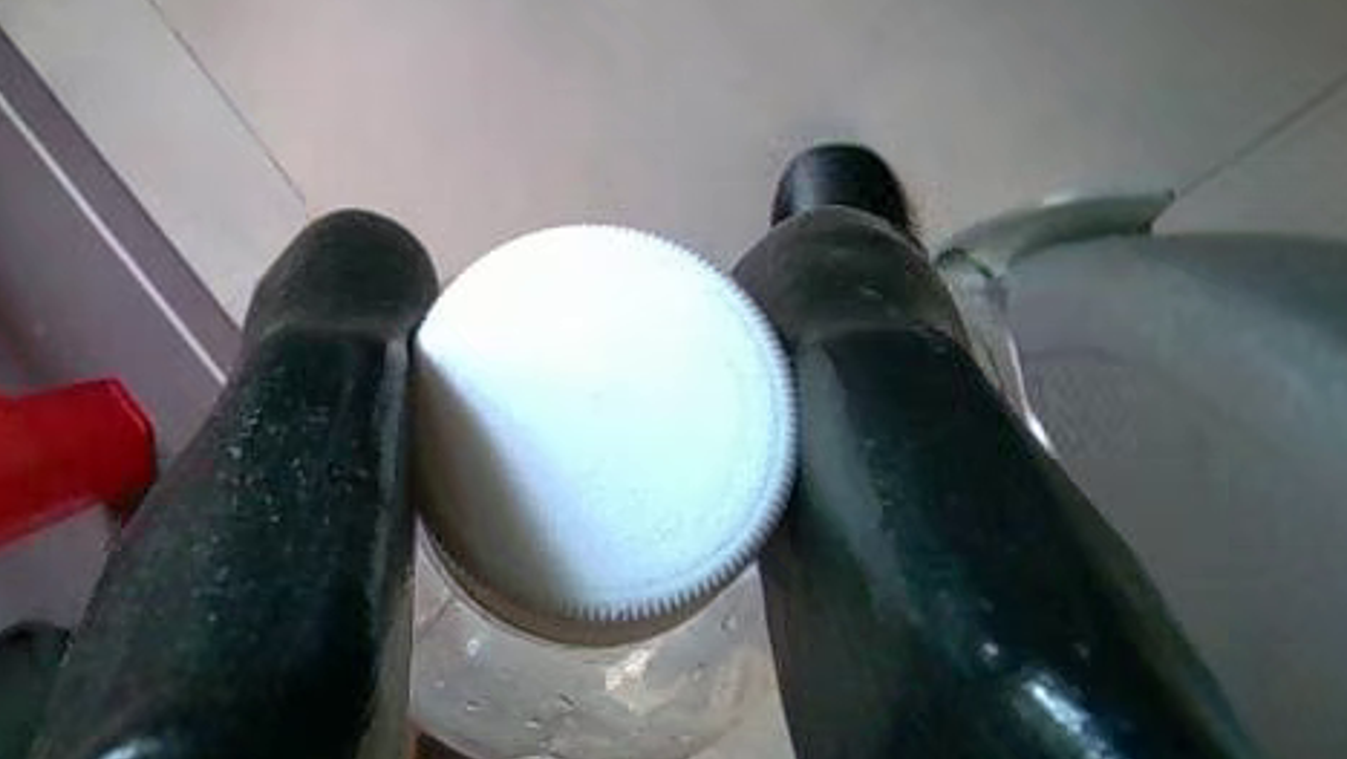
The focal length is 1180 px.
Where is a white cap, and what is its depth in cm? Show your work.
Location: (601, 385)
Edge pixels: (604, 229), (604, 642)
Span in the image = 642 − 229 = 413 px
Real span ≈ 2.8 cm
Distance = focal length × real span ÷ span in the image = 1180 × 2.8 ÷ 413 = 8.0 cm
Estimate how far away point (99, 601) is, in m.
0.062
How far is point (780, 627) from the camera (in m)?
0.085
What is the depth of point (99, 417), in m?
0.694
